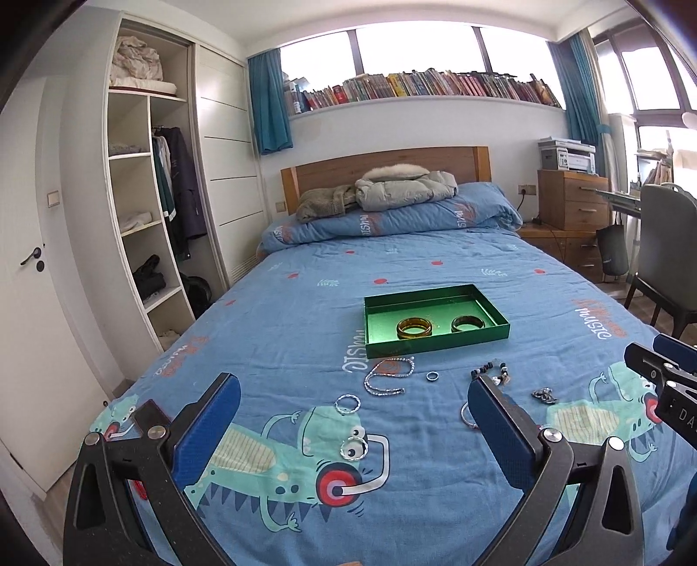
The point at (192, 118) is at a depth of 1141 mm.
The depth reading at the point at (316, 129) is 1759 mm.
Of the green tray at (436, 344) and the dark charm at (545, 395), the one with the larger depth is the green tray.
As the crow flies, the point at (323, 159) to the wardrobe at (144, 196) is 1317 mm.
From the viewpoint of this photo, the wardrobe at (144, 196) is 1022 mm away.
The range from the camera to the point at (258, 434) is 376 mm.
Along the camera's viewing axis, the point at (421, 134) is 1670 mm out.
